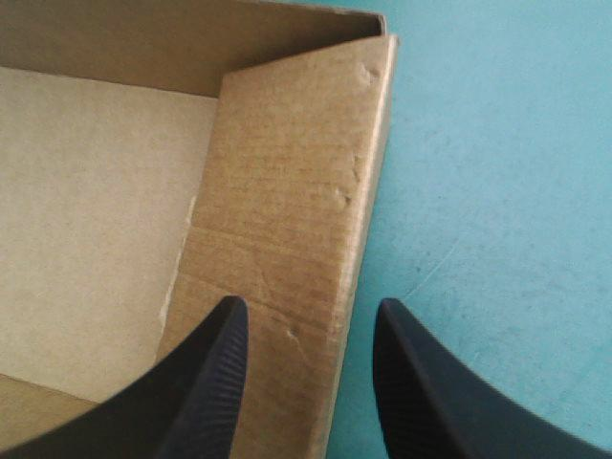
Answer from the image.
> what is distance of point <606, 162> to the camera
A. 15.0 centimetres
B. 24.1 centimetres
B. 24.1 centimetres
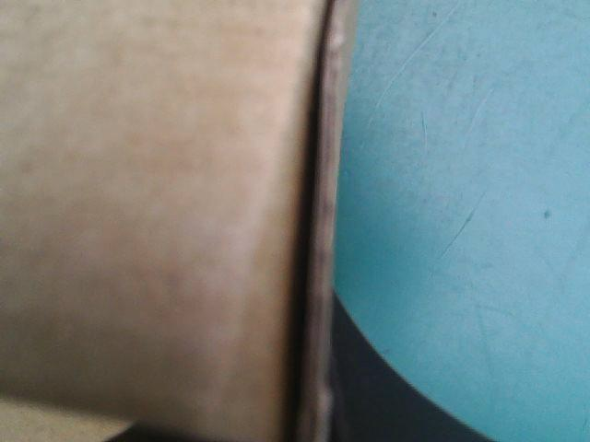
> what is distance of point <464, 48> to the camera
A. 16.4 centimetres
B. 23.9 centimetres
B. 23.9 centimetres
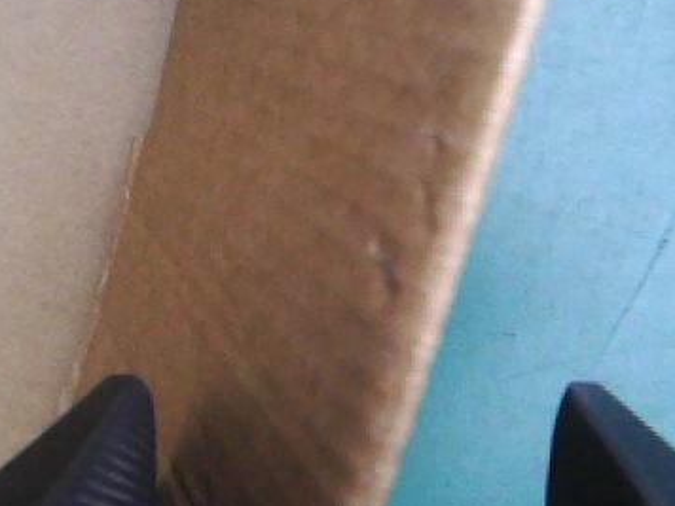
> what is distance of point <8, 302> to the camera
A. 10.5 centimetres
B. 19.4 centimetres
B. 19.4 centimetres
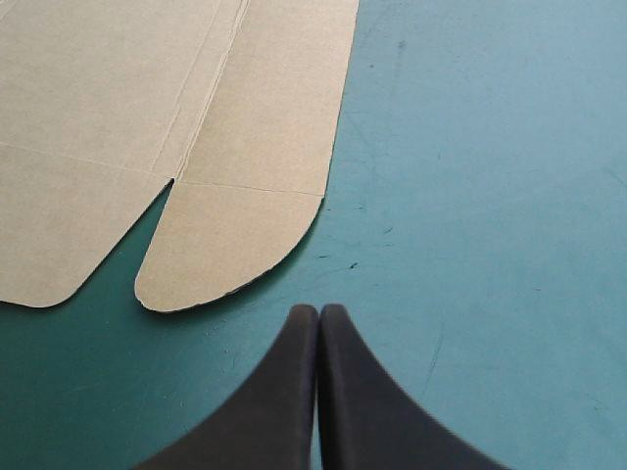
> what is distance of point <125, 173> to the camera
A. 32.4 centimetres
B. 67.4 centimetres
A. 32.4 centimetres
